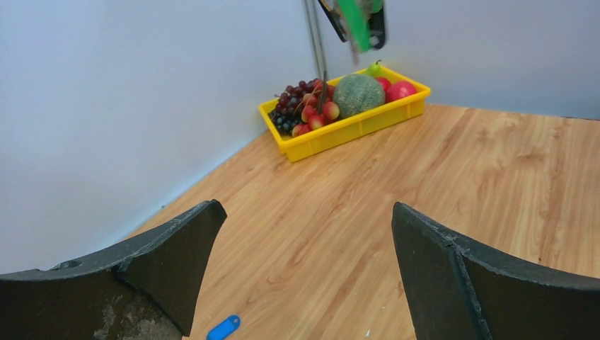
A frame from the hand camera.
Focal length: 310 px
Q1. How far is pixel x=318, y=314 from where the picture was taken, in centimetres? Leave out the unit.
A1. 39.7

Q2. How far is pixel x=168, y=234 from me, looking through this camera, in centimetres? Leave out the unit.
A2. 9.8

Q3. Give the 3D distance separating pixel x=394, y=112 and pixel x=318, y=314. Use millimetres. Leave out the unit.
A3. 474

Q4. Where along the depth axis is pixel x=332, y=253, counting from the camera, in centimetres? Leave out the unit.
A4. 46.9

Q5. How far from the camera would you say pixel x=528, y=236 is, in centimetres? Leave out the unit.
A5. 42.0

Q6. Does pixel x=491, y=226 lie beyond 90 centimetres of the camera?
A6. Nope.

